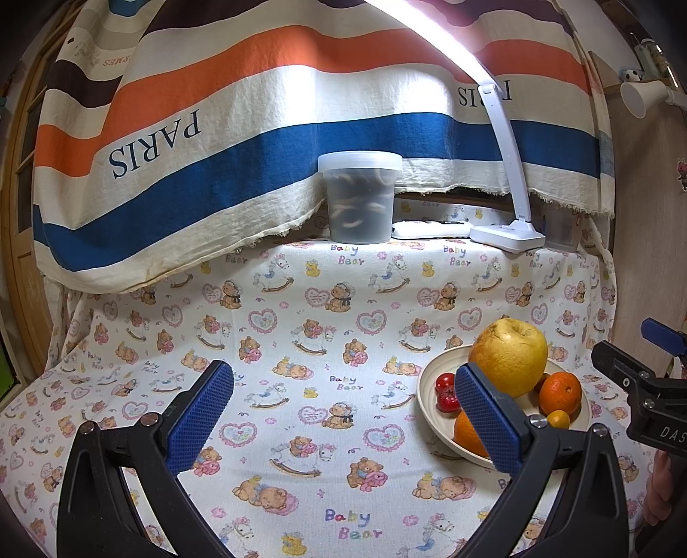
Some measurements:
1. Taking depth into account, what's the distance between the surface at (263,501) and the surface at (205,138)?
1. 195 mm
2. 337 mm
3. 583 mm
2
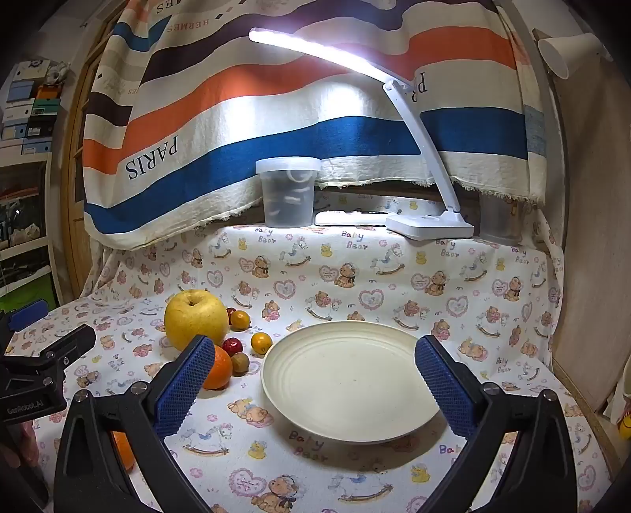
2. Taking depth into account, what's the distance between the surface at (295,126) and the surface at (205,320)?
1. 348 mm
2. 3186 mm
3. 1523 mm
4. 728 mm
1
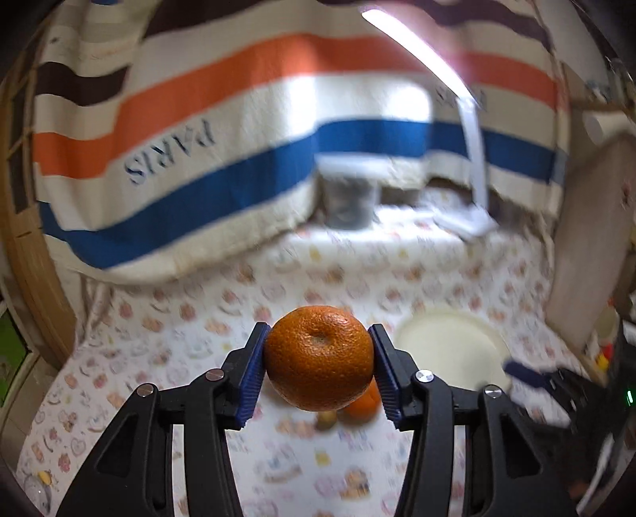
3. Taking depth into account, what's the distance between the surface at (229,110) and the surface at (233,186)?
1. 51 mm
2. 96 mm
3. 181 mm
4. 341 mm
2
